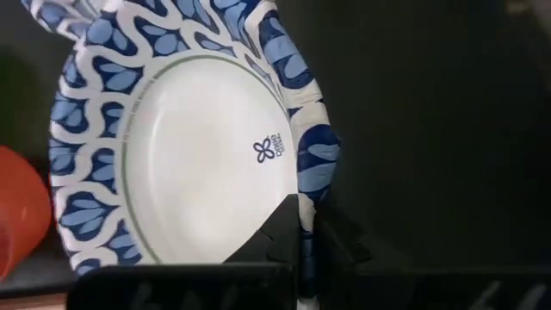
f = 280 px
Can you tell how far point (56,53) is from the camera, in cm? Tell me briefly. Relative to the camera, point (56,53) sits at a depth of 23.1 cm.
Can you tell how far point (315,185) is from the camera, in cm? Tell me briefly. Relative to the camera, point (315,185) sits at a depth of 9.0 cm.
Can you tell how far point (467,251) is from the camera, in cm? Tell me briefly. Relative to the camera, point (467,251) sits at a depth of 19.7 cm.
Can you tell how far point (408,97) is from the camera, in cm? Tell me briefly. Relative to the camera, point (408,97) sits at a depth of 20.7 cm.
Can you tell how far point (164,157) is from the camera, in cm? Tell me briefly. Relative to the camera, point (164,157) sits at a depth of 17.7 cm.
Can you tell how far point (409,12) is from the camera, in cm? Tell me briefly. Relative to the camera, point (409,12) sits at a depth of 21.1 cm.
